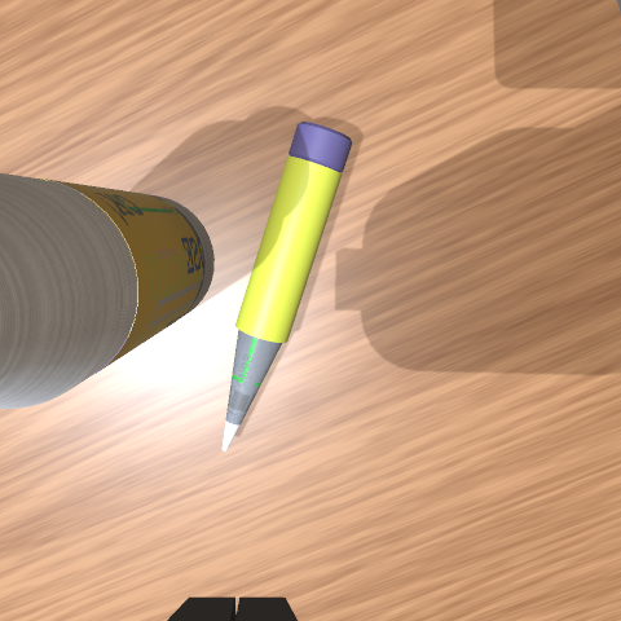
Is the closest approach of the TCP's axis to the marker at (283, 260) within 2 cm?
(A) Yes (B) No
B
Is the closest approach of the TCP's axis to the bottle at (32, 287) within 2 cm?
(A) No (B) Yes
A
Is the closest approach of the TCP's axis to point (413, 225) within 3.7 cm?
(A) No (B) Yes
A
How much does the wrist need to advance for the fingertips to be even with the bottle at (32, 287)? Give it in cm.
1.3 cm.
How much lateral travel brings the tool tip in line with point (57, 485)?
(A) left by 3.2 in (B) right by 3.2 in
A
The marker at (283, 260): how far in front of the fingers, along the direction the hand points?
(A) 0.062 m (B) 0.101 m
B
